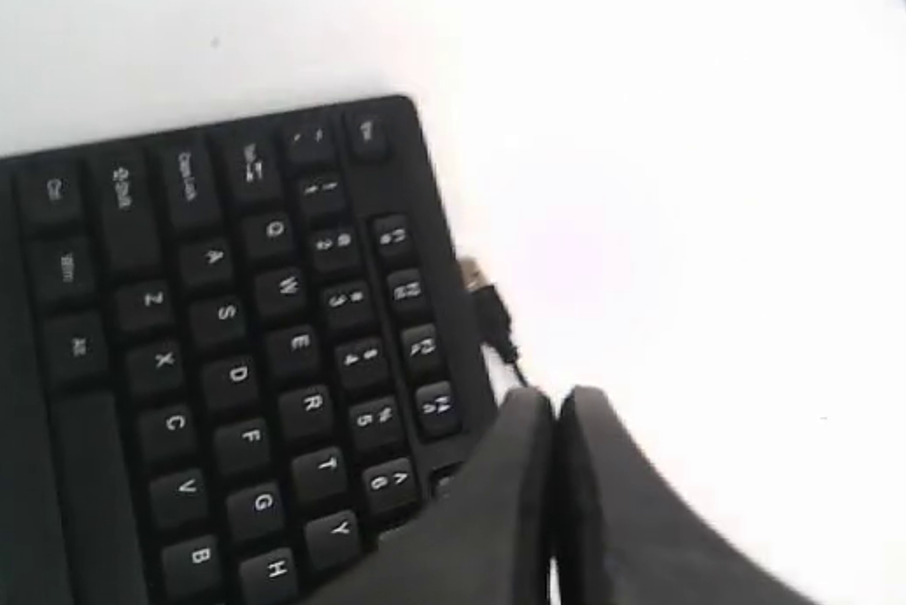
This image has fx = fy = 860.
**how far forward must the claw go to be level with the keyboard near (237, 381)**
5.0 in

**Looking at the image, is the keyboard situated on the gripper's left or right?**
left

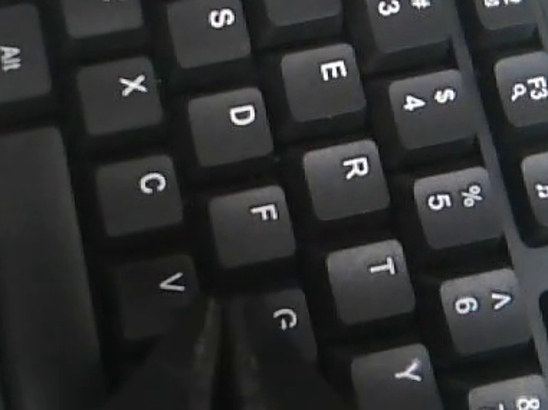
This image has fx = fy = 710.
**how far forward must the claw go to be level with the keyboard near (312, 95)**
1.1 in

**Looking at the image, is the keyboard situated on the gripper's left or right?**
right

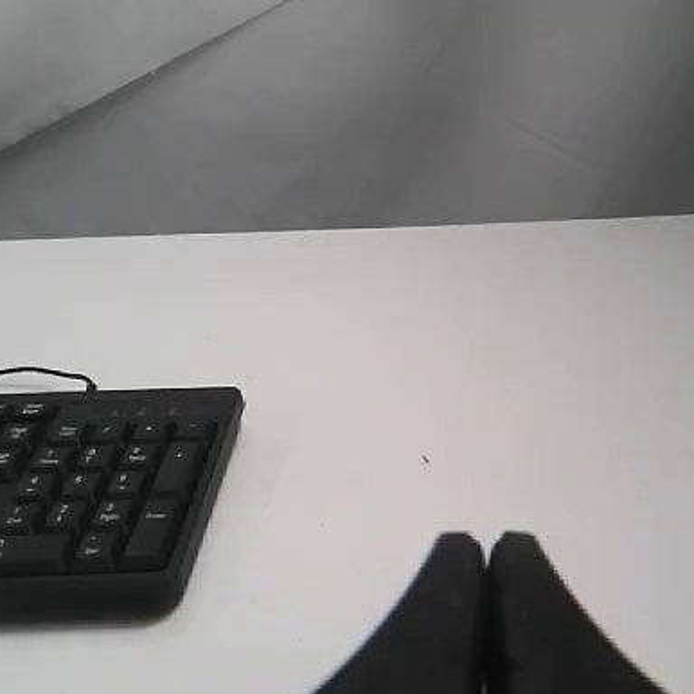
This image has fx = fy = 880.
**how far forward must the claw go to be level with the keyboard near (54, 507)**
9.4 in

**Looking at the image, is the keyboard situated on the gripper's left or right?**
left

